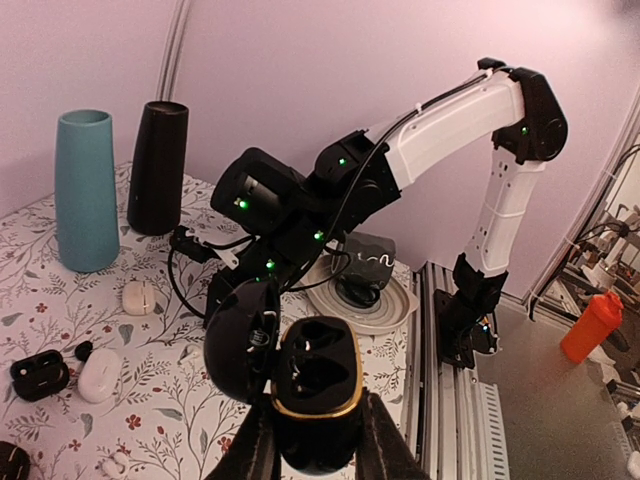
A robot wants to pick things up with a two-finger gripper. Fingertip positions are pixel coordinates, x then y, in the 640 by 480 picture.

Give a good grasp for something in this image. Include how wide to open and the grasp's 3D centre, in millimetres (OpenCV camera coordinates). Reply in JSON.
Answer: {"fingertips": [[115, 302], [162, 303]], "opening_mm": 65, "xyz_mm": [-234, 89, 400]}

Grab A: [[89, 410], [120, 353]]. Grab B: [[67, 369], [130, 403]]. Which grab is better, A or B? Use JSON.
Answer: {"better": "A", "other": "blocked"}

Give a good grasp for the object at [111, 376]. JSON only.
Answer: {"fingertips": [[78, 370], [126, 387]]}

